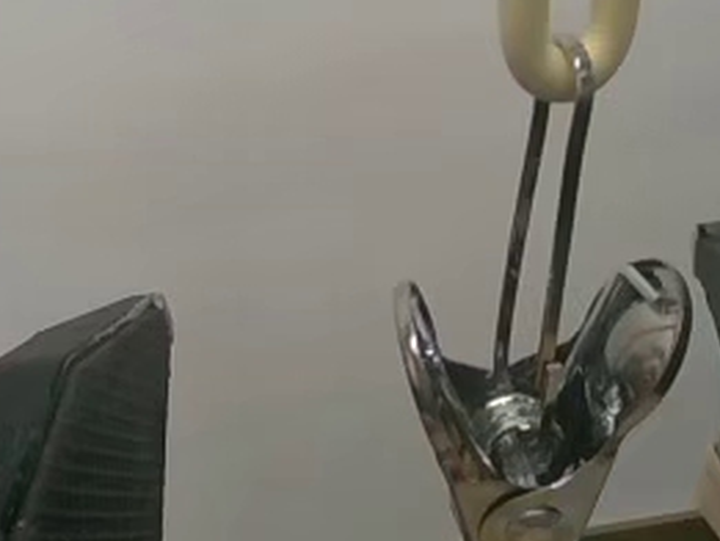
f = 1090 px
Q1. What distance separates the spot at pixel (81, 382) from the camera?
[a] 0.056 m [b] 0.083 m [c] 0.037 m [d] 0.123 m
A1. b

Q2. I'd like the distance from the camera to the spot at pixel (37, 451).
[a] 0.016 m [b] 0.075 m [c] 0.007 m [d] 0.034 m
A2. b

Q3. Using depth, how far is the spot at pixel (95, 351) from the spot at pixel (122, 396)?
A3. 0.005 m

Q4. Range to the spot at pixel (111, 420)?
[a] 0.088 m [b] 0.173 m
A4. a

